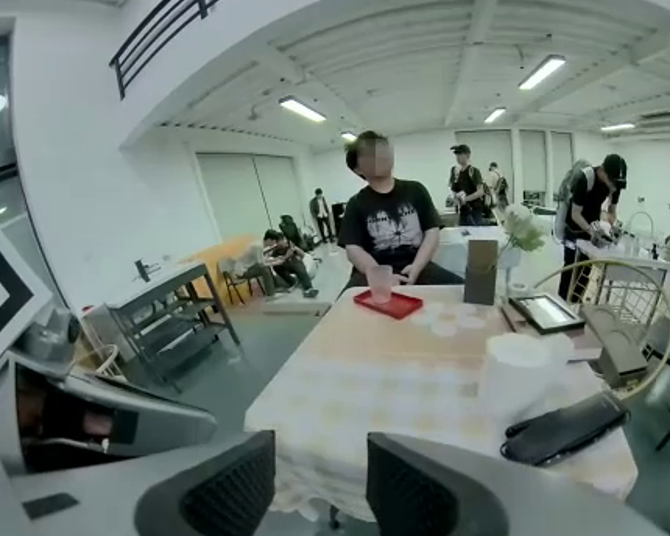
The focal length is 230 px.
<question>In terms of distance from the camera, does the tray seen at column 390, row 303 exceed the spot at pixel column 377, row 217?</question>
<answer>No.</answer>
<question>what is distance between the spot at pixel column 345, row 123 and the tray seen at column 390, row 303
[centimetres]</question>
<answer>509.4 cm or so.</answer>
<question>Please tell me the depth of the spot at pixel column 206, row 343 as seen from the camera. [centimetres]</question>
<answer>Close to 195.3 cm.</answer>
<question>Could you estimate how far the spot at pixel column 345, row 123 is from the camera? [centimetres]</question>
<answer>I'd say 470.7 cm.</answer>
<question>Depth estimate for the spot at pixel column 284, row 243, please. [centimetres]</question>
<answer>The depth is 381.9 cm.</answer>
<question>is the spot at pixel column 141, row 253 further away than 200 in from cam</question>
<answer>No.</answer>
